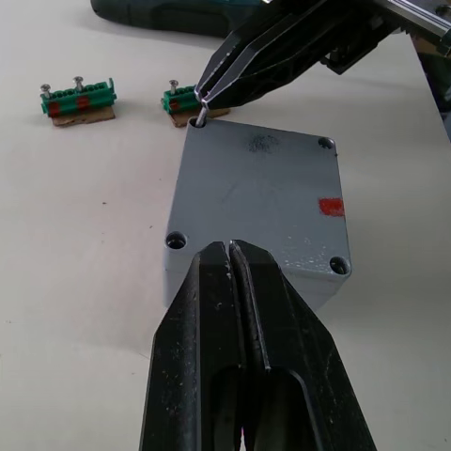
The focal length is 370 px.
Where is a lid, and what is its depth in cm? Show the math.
Location: (259, 195)
Edges: (175, 194), (342, 203)
Apparent span = sqrt((342 - 175)**2 + (203 - 194)**2) = 167 px
True span ~ 7.0 cm
Distance from the camera = focal length * true span / apparent span = 370 * 7.0 / 167 = 15.5 cm
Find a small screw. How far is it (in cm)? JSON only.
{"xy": [199, 117], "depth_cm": 16.8}
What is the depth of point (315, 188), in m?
0.16
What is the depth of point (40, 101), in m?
0.26
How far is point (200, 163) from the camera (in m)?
0.16
